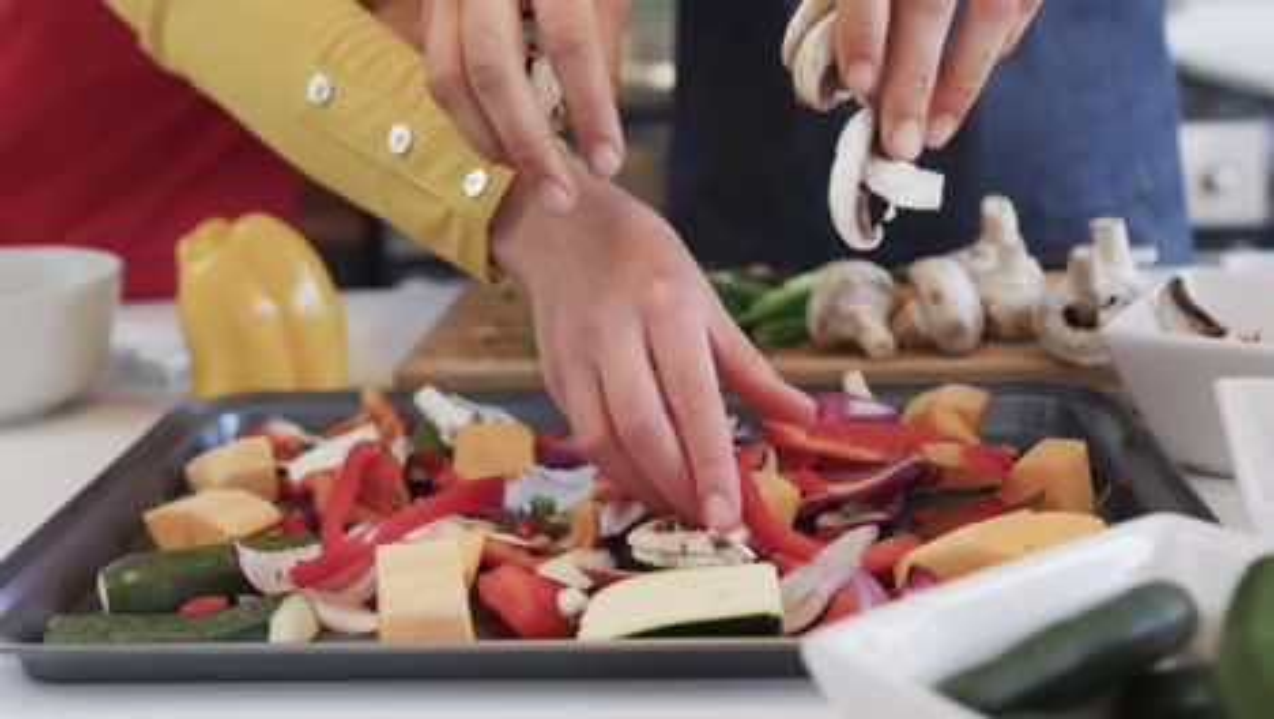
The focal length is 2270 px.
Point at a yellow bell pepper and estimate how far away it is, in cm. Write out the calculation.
Pixel: (257, 309)
Endpoints: (200, 227), (311, 388)
Apparent size = sqrt((311 - 200)^2 + (388 - 227)^2) = 196 px
Physical size: about 9.6 cm
Distance from the camera = focal length * physical size / apparent size = 2270 * 9.6 / 196 = 111.2 cm
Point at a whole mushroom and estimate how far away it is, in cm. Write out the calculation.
Pixel: (1090, 295)
Endpoints: (1060, 358), (1122, 221)
Apparent size = sqrt((1122 - 1060)^2 + (358 - 221)^2) = 150 px
Physical size: about 7.0 cm
Distance from the camera = focal length * physical size / apparent size = 2270 * 7.0 / 150 = 105.9 cm
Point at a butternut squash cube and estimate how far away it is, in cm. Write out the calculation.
Pixel: (994, 543)
Endpoints: (894, 570), (1098, 518)
Apparent size = sqrt((1098 - 894)^2 + (570 - 518)^2) = 211 px
Physical size: about 7.4 cm
Distance from the camera = focal length * physical size / apparent size = 2270 * 7.4 / 211 = 79.6 cm
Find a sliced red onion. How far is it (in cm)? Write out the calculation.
Pixel: (864, 486)
Endpoints: (798, 510), (924, 467)
Apparent size = sqrt((924 - 798)^2 + (510 - 467)^2) = 133 px
Physical size: about 5.3 cm
Distance from the camera = focal length * physical size / apparent size = 2270 * 5.3 / 133 = 90.5 cm
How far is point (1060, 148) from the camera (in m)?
1.347
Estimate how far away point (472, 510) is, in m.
0.913
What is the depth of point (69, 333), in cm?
108.8
